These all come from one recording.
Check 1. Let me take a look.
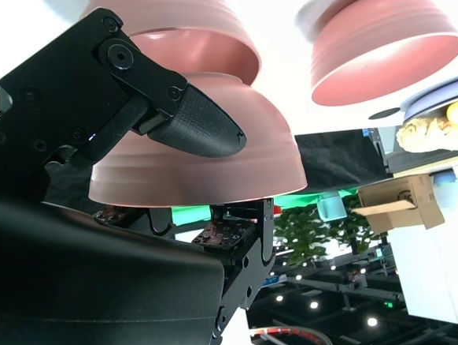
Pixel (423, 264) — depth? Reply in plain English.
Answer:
By my estimate, pixel (423, 264) is 1888 mm from the camera.
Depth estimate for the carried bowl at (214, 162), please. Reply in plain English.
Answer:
The z-distance from the camera to the carried bowl at (214, 162) is 119 mm.
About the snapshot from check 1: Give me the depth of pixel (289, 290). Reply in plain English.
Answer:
Pixel (289, 290) sits 5130 mm from the camera.
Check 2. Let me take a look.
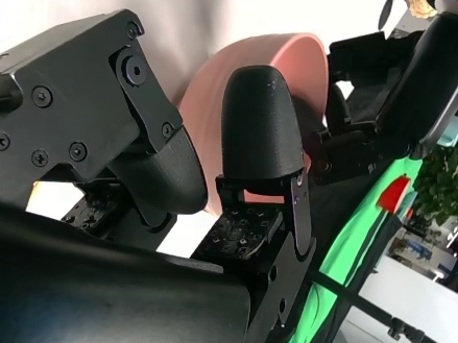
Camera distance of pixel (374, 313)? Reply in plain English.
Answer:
From where the picture was taken, pixel (374, 313) is about 910 mm away.
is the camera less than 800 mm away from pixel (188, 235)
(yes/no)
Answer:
Yes.
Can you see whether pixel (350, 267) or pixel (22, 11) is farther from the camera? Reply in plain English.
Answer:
Between pixel (22, 11) and pixel (350, 267), the one that lies farther from the camera is pixel (350, 267).
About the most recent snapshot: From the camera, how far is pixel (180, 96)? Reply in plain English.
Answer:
Pixel (180, 96) lies at roughly 343 mm from the camera.
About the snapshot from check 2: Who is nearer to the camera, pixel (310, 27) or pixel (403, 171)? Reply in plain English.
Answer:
Of pixel (310, 27) and pixel (403, 171), the lower depth value goes to pixel (310, 27).
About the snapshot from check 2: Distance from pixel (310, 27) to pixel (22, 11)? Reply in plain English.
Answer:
Going straight from pixel (22, 11) to pixel (310, 27) covers 343 mm.
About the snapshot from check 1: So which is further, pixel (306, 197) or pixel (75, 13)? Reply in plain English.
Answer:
Seen from the camera, of pixel (306, 197) and pixel (75, 13) the further one is pixel (306, 197).
